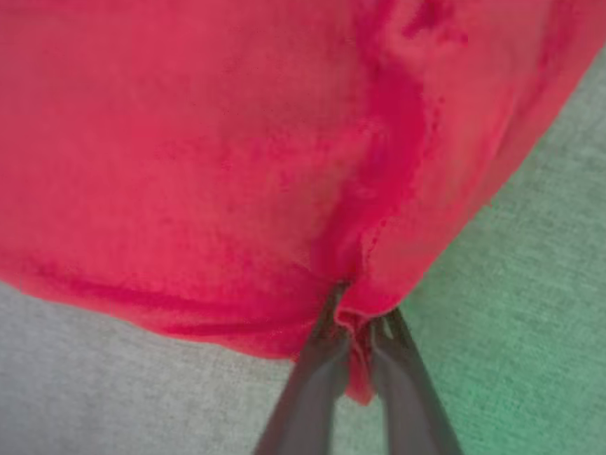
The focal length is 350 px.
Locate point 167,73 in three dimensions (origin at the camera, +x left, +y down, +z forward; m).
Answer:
(0.030, -0.034, 0.082)

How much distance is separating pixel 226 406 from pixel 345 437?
3.7 centimetres

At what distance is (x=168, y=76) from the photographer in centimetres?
8.2

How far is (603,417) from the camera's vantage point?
0.258 ft

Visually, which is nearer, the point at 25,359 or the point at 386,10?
the point at 386,10

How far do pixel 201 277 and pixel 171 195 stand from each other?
0.022m

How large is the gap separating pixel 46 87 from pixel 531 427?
15.1cm

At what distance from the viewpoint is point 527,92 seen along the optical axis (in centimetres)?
6.3

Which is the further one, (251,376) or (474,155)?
(251,376)

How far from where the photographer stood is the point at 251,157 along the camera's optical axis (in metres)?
0.082

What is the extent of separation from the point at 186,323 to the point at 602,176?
0.109 meters

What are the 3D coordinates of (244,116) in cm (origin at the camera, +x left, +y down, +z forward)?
(1.3, -2.5, 8.0)

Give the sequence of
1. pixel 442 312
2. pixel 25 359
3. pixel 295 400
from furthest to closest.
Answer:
pixel 25 359, pixel 442 312, pixel 295 400

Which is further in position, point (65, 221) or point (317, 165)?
point (65, 221)

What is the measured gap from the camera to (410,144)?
0.068m

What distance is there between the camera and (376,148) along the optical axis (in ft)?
0.240

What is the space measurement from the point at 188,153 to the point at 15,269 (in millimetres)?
64

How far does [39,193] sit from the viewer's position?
98 mm

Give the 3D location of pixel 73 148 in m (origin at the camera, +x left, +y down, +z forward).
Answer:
(0.056, -0.019, 0.092)

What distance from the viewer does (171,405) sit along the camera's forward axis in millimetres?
112

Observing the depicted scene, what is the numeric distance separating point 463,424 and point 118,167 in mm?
113

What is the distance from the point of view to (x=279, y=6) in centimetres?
7.2

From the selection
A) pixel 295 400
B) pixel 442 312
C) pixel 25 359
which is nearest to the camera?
pixel 295 400
